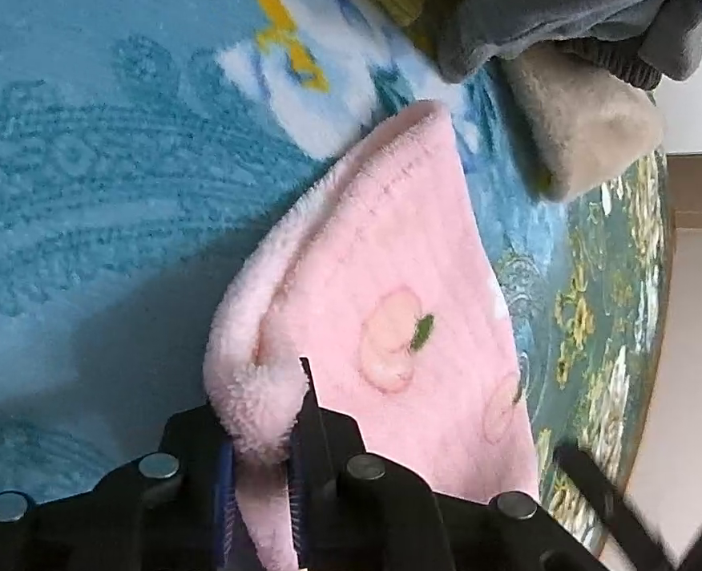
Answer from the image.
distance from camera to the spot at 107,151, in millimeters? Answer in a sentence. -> The z-distance from the camera to the spot at 107,151 is 112 millimeters.
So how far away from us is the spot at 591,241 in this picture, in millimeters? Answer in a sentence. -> The spot at 591,241 is at a depth of 447 millimeters.
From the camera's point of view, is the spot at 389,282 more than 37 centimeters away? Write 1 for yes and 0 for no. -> 0
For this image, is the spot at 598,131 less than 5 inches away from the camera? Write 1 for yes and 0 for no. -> 0
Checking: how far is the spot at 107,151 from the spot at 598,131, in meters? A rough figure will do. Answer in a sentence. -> A straight line from the spot at 107,151 to the spot at 598,131 would be 0.30 meters long.
